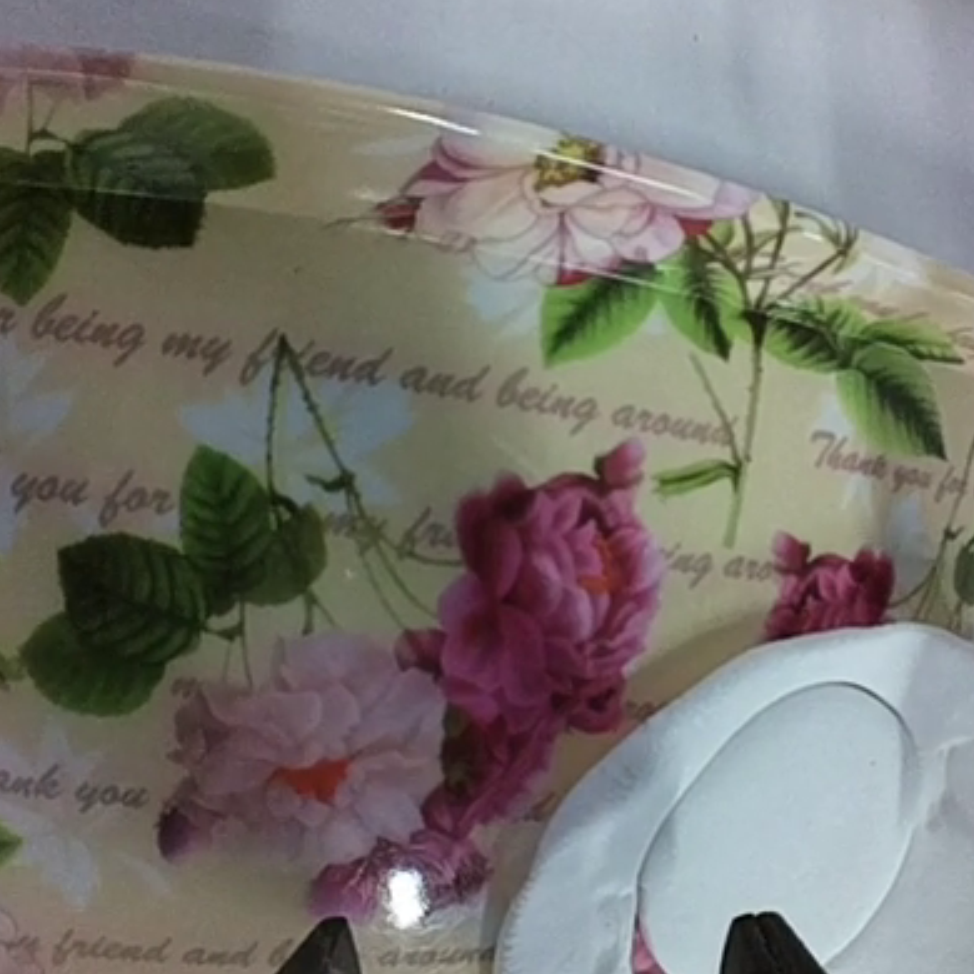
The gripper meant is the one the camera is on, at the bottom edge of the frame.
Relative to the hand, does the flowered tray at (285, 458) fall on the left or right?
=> left
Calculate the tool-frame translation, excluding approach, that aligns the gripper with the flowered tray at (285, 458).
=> 29 mm to the left, 56 mm up
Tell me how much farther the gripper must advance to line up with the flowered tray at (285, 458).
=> about 20 mm
